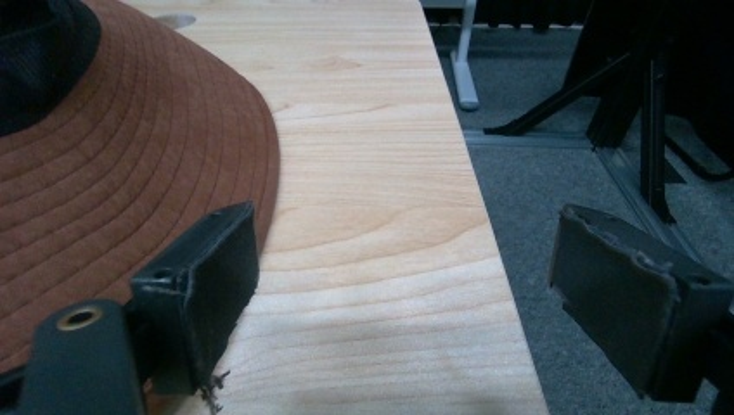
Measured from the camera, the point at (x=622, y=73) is 1083 millimetres away.
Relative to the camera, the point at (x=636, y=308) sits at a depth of 69 millimetres.
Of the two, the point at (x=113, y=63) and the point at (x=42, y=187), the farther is the point at (x=113, y=63).
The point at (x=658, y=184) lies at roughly 1006 millimetres from the camera.
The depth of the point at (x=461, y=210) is 175 millimetres.
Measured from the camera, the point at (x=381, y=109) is 241 millimetres away.
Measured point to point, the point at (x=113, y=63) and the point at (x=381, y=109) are 143 millimetres apart.
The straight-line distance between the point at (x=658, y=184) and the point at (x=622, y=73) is 338 millimetres.
